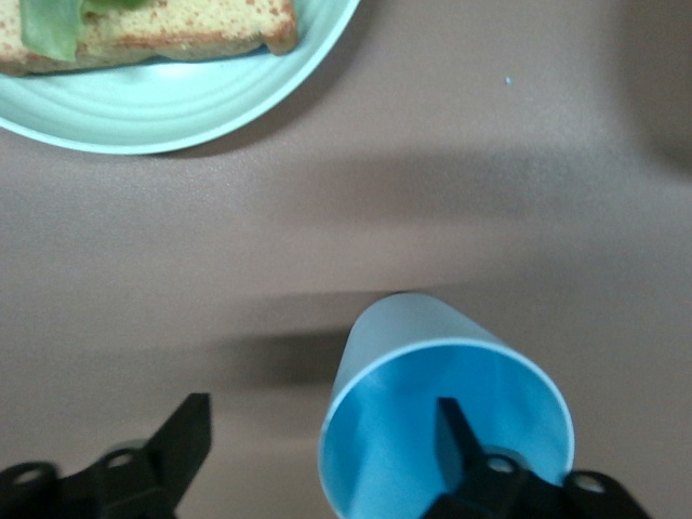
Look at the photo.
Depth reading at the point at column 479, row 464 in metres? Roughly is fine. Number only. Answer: 0.11
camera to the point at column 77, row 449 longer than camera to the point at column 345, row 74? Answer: Yes
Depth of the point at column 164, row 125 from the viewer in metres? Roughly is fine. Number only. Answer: 0.17
